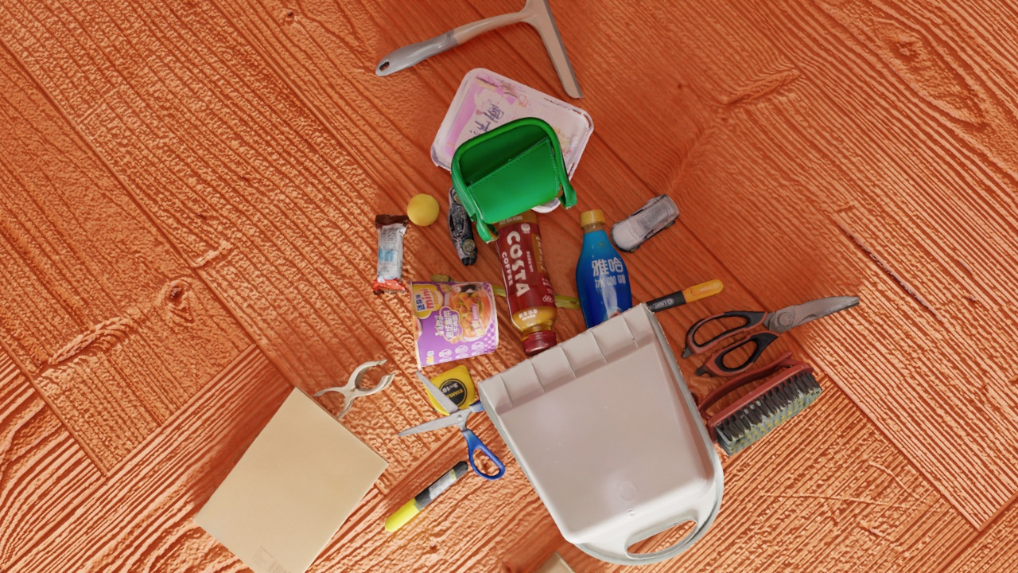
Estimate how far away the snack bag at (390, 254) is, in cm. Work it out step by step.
Endpoints: (393, 215), (389, 292)
True size ≈ 9.7 cm
Apparent size = √((393 − 389)² + (292 − 215)²) = 77 px
Focal length ≈ 730 px
Distance from the camera = focal length × true size ÷ apparent size = 730 × 9.7 ÷ 77 = 92.0 cm
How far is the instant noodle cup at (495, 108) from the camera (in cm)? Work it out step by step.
Endpoints: (447, 111), (577, 166)
True size ≈ 17.6 cm
Apparent size = √((577 − 447)² + (166 − 111)²) = 141 px
Distance from the camera = focal length × true size ÷ apparent size = 730 × 17.6 ÷ 141 = 91.1 cm
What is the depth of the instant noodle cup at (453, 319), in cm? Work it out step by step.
Endpoints: (414, 326), (498, 326)
True size ≈ 9.9 cm
Apparent size = 498 − 414 = 84 px
Distance from the camera = focal length × true size ÷ apparent size = 730 × 9.9 ÷ 84 = 86.0 cm
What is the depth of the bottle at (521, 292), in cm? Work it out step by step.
Endpoints: (514, 216), (541, 351)
True size ≈ 16.6 cm
Apparent size = √((541 − 514)² + (351 − 216)²) = 138 px
Distance from the camera = focal length × true size ÷ apparent size = 730 × 16.6 ÷ 138 = 87.8 cm
